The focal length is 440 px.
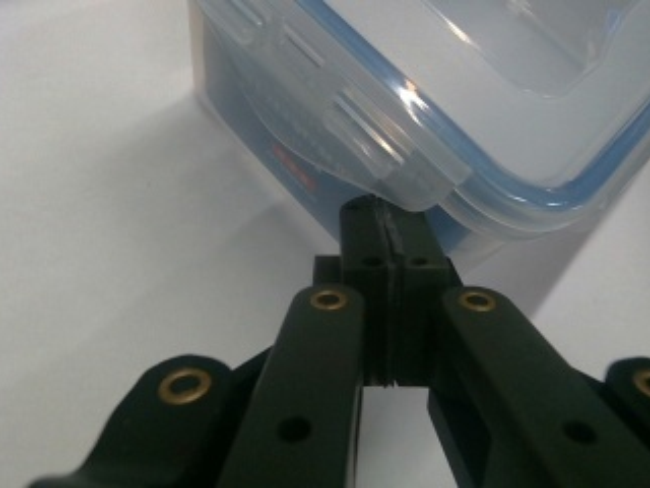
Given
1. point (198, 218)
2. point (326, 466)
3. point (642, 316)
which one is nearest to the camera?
point (326, 466)

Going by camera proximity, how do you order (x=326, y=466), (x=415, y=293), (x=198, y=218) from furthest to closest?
(x=198, y=218)
(x=415, y=293)
(x=326, y=466)

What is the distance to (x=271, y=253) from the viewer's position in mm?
137

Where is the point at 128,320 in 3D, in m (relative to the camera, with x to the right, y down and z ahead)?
(-0.052, 0.020, 0.119)

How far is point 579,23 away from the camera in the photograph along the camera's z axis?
23.9cm

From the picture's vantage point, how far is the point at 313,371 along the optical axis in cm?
6.1

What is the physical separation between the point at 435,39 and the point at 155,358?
7.36 inches

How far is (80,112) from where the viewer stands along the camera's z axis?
14.5 cm

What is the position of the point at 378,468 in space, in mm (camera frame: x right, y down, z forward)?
(14, 59, 115)

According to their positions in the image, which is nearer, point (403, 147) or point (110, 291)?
point (403, 147)

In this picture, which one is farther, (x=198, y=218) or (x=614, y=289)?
(x=614, y=289)

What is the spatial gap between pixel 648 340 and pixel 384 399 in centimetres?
10.8

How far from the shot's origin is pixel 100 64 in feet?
0.51

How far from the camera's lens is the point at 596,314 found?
0.15 meters

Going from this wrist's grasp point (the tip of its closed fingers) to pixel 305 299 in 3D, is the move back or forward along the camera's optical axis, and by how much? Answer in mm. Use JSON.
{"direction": "back", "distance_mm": 34}

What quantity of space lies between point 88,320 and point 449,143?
99 mm

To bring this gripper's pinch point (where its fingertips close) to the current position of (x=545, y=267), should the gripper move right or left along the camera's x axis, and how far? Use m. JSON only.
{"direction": "right", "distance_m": 0.066}

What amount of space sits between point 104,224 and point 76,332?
0.03 m

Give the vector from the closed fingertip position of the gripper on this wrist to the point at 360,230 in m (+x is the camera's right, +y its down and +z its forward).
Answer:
(-0.008, -0.005, -0.016)

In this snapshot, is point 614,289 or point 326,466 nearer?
point 326,466

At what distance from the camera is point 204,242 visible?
134mm

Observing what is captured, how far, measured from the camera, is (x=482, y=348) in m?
0.06

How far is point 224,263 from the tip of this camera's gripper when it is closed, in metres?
0.05

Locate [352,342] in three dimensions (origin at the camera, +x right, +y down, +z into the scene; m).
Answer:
(0.004, 0.015, 0.066)

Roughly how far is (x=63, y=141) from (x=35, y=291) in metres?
0.05

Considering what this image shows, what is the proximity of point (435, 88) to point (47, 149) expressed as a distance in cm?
15.2

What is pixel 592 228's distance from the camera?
17.5 cm
